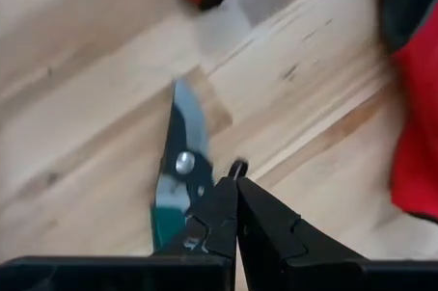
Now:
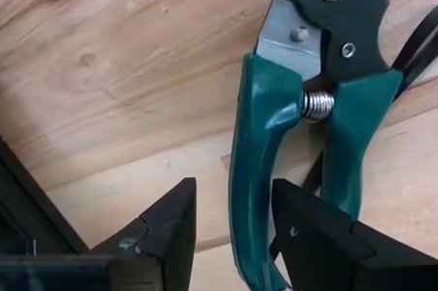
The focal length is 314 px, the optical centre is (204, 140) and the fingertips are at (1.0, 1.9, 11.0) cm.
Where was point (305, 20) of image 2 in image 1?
[177, 180]
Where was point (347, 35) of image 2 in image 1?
[198, 181]
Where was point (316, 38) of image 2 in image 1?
[184, 186]
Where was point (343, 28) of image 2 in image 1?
[194, 180]
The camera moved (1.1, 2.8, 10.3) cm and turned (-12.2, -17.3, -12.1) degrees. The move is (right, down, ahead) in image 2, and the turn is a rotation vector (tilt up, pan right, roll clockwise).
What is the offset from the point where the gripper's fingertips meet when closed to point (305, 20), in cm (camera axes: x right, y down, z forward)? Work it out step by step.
Match in image 1: (177, 180)
Lens distortion: small
With the camera's turn undone = (177, 180) rotated by (12.2, 17.3, 12.1) degrees = (272, 117)
Disparity in y = 117 − 20 = 97 px
Pixels from centre = 117 − 140 = -23 px
Depth = (focal length × move down − pixels from centre × move ahead) / disparity = (314 × 2.8 − (-23) × 10.3) / 97 = (879.2 − (-236.9)) / 97 = 1116.1 / 97 = 11.5 cm
Right of the camera = (x − centre x) × depth / focal length = (305 − 204) × 11.5 / 314 = 3.7 cm
Down from the camera = (y − centre y) × depth / focal length = (20 − 140) × 11.5 / 314 = -4.4 cm
From the fingertips = (right, down, depth) − fingertips = (3.7, -4.4, 11.5) − (1.0, 1.9, 11.0) = (2.7, -6.3, 0.5) cm
Would the fingertips close on that exact spot? no
